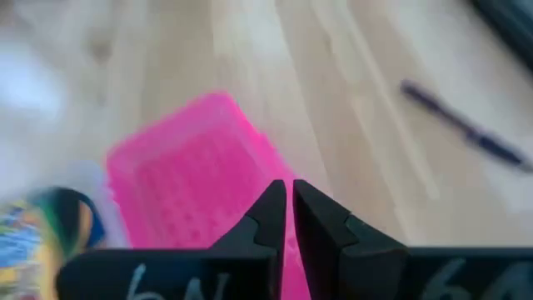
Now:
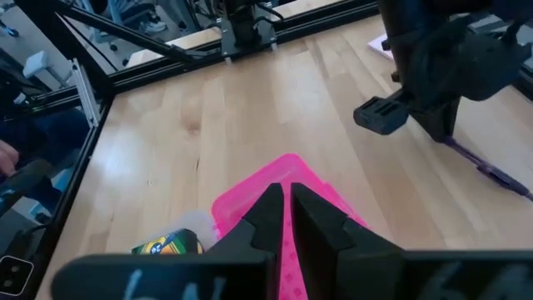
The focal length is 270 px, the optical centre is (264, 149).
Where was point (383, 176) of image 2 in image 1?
[332, 128]
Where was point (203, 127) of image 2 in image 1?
[114, 51]
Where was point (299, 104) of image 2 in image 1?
[241, 32]
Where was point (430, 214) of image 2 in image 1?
[381, 177]
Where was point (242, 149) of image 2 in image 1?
[161, 84]
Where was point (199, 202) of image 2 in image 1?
[94, 150]
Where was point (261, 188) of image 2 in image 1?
[179, 135]
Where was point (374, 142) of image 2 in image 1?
[327, 88]
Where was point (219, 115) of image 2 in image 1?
[137, 38]
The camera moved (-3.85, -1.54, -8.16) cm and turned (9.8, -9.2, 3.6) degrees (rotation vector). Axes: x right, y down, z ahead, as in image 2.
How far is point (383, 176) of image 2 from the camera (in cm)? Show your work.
In image 1: (332, 128)
Lens distortion: small
Corrected for the turn = (332, 128) rotated by (-9.8, 9.2, -3.6) degrees = (380, 169)
Shift in y = 169 - 176 = -7 px, too small to triangulate
Depth by eye: about 34.4 cm
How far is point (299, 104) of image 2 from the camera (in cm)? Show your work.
In image 1: (241, 32)
Lens distortion: small
Corrected for the turn = (241, 32) rotated by (-9.8, 9.2, -3.6) degrees = (279, 84)
Shift in x = 279 - 299 = -20 px
Pixels from centre = 279 - 264 = 15 px
Depth = (focal length * move right - pixels from centre * move ahead) / shift = (270 * (-3.85) - 15 * (-8.16)) / (-20) = (-1039.5 - (-122.4)) / (-20) = -917.1 / (-20) = 45.9 cm
